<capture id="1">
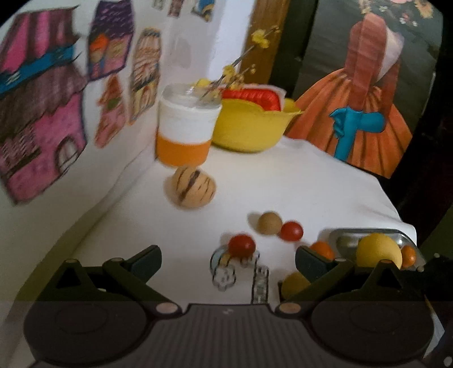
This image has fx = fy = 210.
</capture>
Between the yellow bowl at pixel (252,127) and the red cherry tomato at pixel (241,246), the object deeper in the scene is the yellow bowl.
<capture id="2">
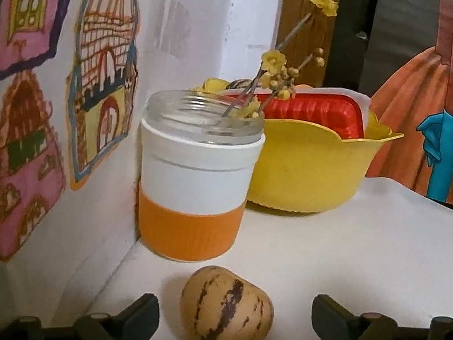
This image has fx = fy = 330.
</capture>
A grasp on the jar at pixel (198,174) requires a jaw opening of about 7 cm.
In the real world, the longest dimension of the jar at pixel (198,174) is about 12 cm.
